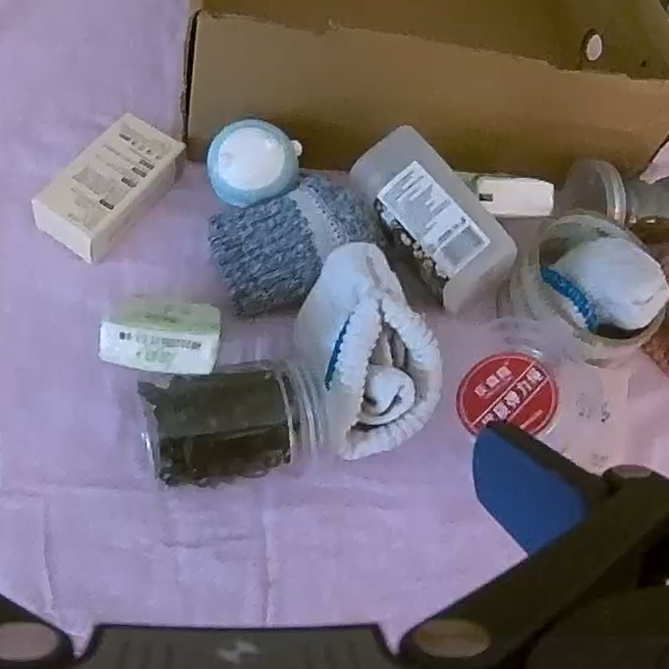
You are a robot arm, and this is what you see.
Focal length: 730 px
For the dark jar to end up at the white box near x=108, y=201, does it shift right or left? Left.
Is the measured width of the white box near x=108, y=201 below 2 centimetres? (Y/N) N.
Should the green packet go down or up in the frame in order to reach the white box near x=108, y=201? Up.
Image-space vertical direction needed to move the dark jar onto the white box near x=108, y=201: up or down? Up.
